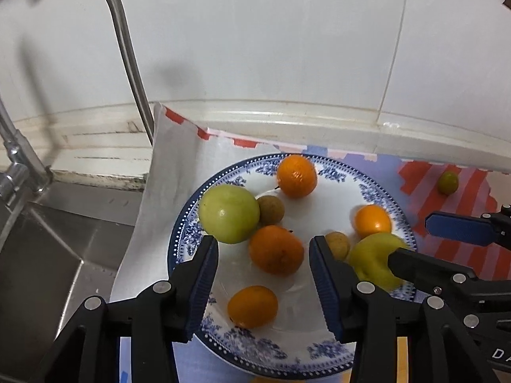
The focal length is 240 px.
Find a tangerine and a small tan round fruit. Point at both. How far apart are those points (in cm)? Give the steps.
Tangerine: at (296, 170), depth ≈ 22.3 cm
Small tan round fruit: at (337, 242), depth ≈ 18.2 cm
Gap across the image ≈ 6.5 cm
Depth gap = 22.3 − 18.2 = 4.1 cm
Total distance = √(gap across the image² + depth gap²) = √(6.5² + 4.1²) = 7.7 cm
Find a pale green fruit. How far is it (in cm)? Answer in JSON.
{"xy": [227, 208], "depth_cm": 18.3}
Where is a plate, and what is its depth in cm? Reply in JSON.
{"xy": [296, 347], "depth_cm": 14.2}
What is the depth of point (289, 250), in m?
0.17
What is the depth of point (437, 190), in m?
0.25
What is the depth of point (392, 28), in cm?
17.9
